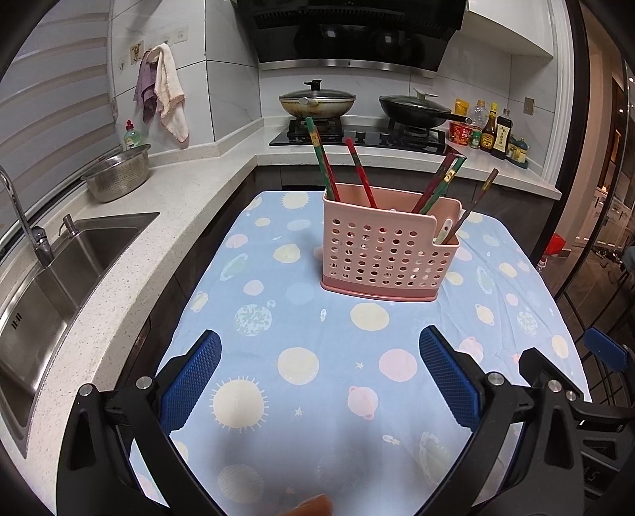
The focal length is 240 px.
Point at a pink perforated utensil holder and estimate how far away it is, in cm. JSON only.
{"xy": [382, 253], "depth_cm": 29.9}
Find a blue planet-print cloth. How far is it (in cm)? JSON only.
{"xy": [320, 396], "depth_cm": 23.9}
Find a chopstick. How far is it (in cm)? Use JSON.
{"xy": [495, 172], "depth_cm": 25.3}
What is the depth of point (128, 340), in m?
0.24
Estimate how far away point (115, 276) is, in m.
0.29
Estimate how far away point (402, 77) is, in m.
0.95
